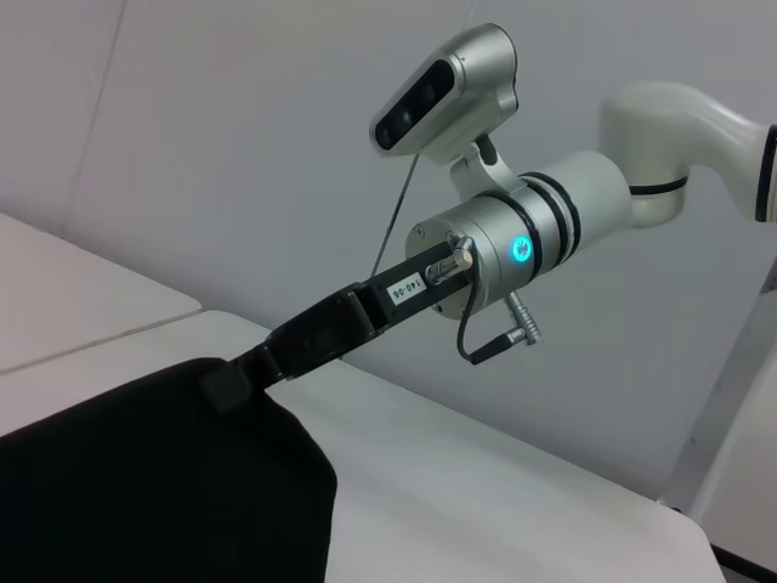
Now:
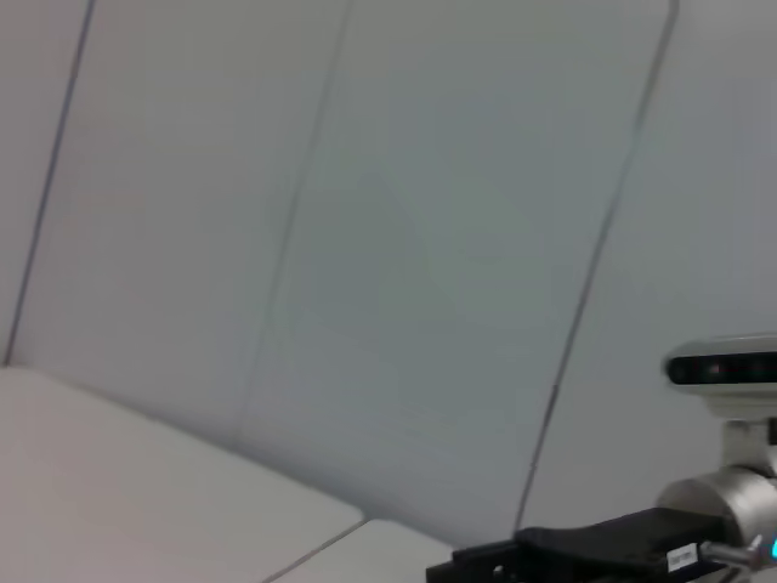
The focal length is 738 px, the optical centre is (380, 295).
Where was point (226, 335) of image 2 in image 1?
[52, 113]
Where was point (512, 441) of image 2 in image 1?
[354, 241]
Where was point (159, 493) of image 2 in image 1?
out of view
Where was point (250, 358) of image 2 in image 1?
[80, 141]
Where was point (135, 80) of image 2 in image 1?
out of view
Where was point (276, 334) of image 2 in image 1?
[110, 116]
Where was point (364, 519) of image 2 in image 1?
[202, 309]
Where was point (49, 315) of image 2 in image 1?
out of view
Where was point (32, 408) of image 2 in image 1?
out of view
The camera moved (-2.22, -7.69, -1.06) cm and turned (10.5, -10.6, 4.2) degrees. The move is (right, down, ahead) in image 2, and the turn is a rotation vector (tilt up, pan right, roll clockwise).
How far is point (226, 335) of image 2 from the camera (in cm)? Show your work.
Same point in image 1: (52, 113)
Lens distortion: small
With the camera's turn undone = (52, 113) rotated by (-10.5, 10.6, -4.2) degrees = (204, 276)
Disparity in y = 276 - 335 = -59 px
Pixels from centre = 276 - 295 = -19 px
Depth = (focal length * move down - pixels from centre * move ahead) / disparity = (738 * (-7.69) - (-19) * (-1.06)) / (-59) = (-5675.22 - 20.14) / (-59) = -5695.36 / (-59) = 96.5 cm
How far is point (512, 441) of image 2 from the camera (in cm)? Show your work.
Same point in image 1: (354, 241)
Lens distortion: small
With the camera's turn undone = (354, 241) rotated by (-10.5, 10.6, -4.2) degrees = (493, 374)
Disparity in y = 374 - 441 = -67 px
Pixels from centre = 374 - 295 = 79 px
Depth = (focal length * move down - pixels from centre * move ahead) / disparity = (738 * (-7.69) - 79 * (-1.06)) / (-67) = (-5675.22 - (-83.74)) / (-67) = -5591.48 / (-67) = 83.5 cm
